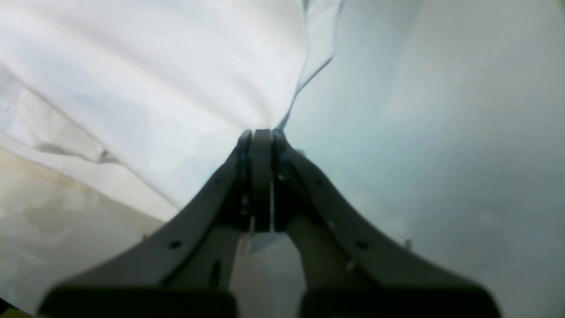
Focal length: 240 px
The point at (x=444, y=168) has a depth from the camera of 6.0 inches.
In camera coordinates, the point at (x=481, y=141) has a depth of 5.8 inches.
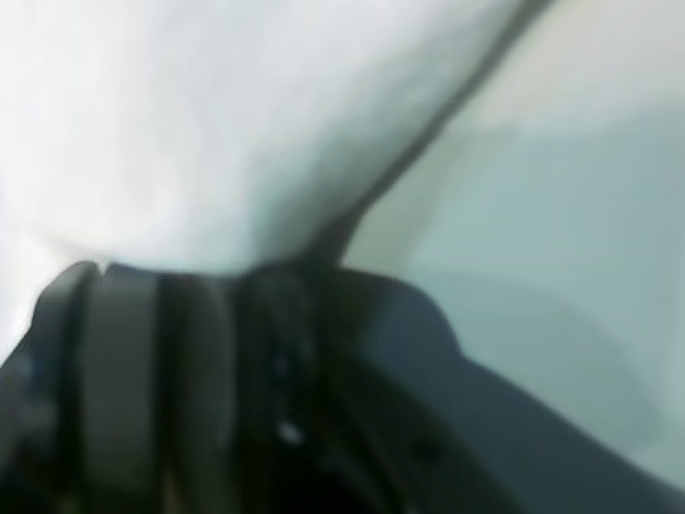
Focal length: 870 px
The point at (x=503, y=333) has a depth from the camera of 3.9 inches.
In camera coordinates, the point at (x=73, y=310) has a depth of 3.7 inches.
